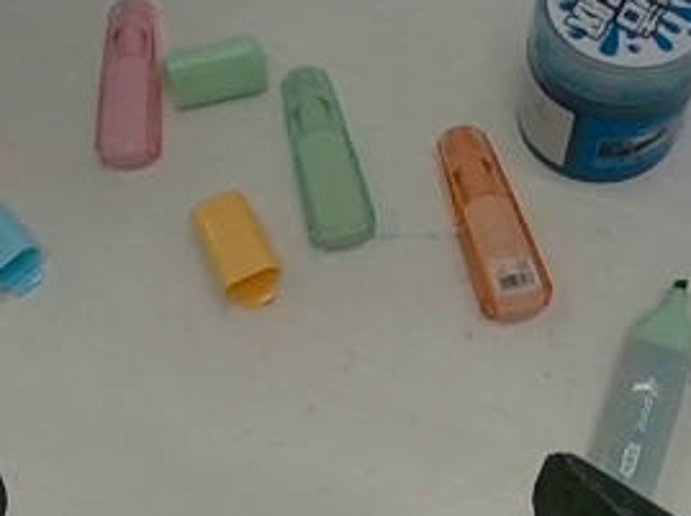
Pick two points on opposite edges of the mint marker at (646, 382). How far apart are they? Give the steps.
Real span ≈ 2.4 cm
Edges: (615, 372), (683, 394)
Span in pixels = √((683 - 615)² + (394 - 372)²) = 71 px
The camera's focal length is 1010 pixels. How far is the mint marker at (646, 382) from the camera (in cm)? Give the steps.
Depth = focal length · real span / span in pixels = 1010 · 2.4 / 71 = 34.1 cm
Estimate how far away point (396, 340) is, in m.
0.383
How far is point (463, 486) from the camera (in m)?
0.359
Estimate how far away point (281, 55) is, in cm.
43.9
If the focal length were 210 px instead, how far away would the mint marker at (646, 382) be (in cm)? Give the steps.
Depth = focal length · real span / span in pixels = 210 · 2.4 / 71 = 7.1 cm
